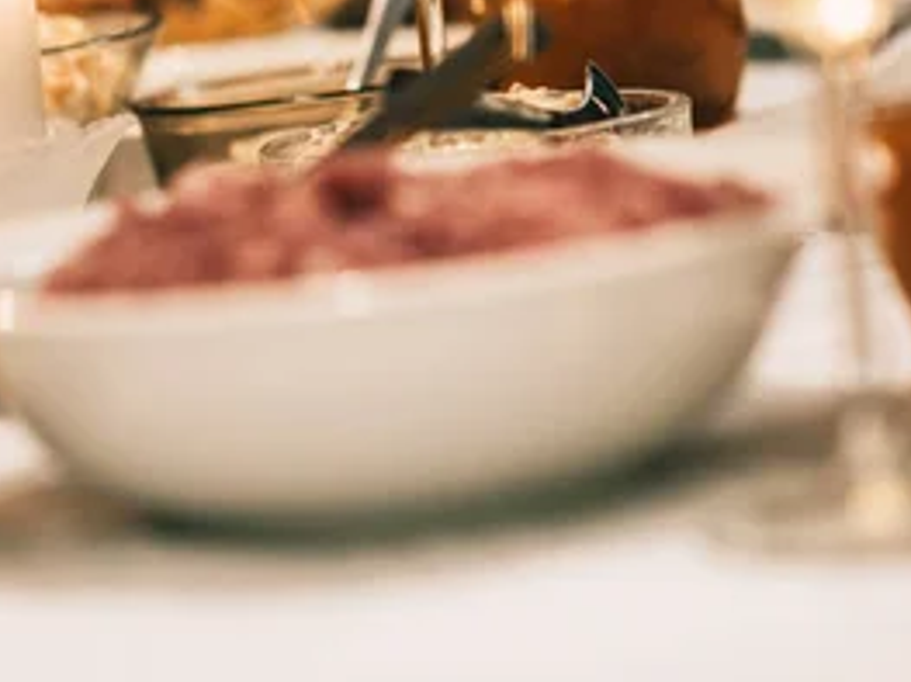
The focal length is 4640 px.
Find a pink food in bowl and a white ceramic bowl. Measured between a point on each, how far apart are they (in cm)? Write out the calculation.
Pink food in bowl: at (379, 219), depth ≈ 107.7 cm
White ceramic bowl: at (361, 365), depth ≈ 102.7 cm
Difference across the image ≈ 3.1 cm
Depth difference = 107.7 - 102.7 = 5.0 cm
Total distance = √(difference across the image² + depth difference²) = √(3.1² + 5.0²) = 5.9 cm
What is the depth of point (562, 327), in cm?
103.1
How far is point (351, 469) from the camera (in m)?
1.041
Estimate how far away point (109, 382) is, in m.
1.049
